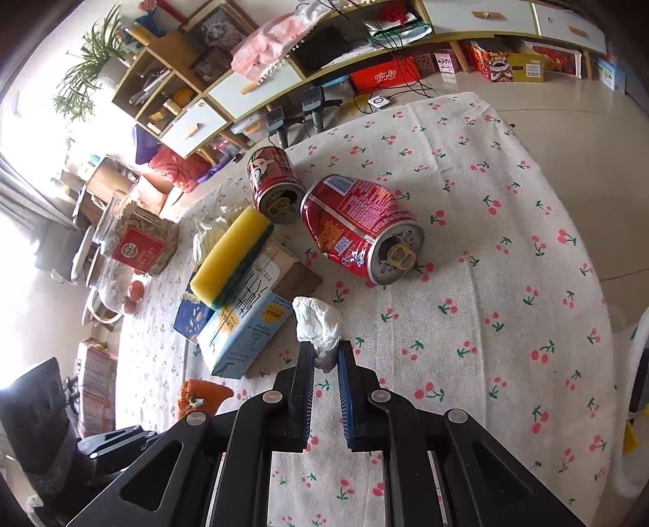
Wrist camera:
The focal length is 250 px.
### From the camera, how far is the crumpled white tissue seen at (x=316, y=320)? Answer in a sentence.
It's 4.8 in away.

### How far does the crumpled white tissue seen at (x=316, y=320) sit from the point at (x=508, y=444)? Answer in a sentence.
My estimate is 5.5 in.

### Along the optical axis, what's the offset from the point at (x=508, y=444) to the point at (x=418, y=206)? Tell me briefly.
by 3.3 in

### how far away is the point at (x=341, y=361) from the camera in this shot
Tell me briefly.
Around 4.0 in.

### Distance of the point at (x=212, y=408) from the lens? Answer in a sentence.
Its depth is about 5.3 in.

